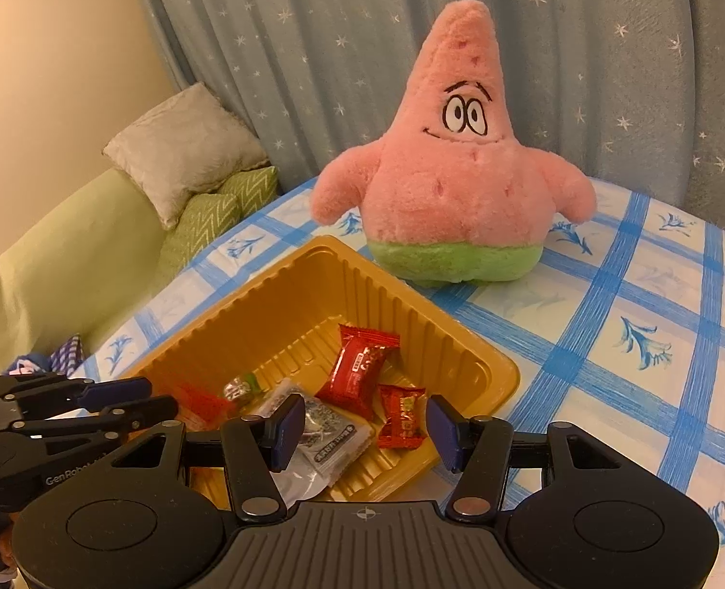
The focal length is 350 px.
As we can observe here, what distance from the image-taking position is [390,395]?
23.8cm

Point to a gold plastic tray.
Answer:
[289, 296]

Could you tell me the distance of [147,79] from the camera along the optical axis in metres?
1.082

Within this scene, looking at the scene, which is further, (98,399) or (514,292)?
(514,292)

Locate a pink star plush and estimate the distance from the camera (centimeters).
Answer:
(456,176), 23.4 centimeters

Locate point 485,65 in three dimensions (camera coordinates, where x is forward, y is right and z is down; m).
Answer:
(0.226, 0.093, -0.178)

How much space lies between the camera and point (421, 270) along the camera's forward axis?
285 mm

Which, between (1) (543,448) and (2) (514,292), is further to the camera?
(2) (514,292)

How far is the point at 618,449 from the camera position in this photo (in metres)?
0.177

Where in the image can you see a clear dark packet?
(326, 431)

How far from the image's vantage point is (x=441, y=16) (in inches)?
8.46

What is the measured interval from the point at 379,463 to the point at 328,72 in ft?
2.588

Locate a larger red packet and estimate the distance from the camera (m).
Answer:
(359, 371), 0.245 m

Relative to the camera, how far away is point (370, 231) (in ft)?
0.967

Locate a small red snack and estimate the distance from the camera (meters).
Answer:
(401,417), 0.227 meters

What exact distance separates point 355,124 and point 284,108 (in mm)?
314

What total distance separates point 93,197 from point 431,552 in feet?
4.333

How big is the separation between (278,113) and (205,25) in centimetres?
44.5

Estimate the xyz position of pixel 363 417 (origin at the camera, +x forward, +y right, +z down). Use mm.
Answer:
(244, 1, 86)

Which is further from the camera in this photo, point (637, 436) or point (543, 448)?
point (637, 436)

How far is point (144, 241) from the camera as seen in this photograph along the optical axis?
1034 mm

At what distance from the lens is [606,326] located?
0.819 ft
